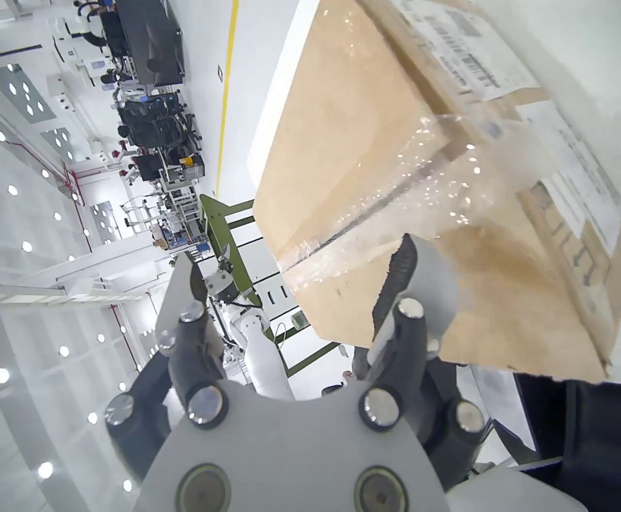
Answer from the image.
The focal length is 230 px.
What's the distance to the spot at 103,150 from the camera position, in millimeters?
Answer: 5483
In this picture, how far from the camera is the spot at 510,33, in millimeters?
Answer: 161
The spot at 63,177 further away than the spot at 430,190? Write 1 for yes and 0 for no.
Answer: 1
